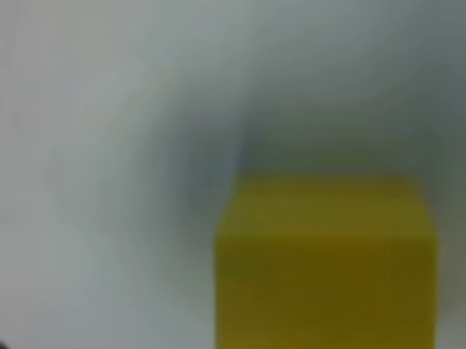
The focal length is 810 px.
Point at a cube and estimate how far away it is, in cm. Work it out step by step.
Position in the image: (326, 277)
Edge pixels: (216, 308), (434, 308)
Apparent size = 434 − 216 = 218 px
True size ≈ 3.9 cm
Distance from the camera = focal length × true size / apparent size = 810 × 3.9 / 218 = 14.5 cm
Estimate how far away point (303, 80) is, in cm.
18.4
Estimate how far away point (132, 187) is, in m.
0.192
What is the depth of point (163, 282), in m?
0.196
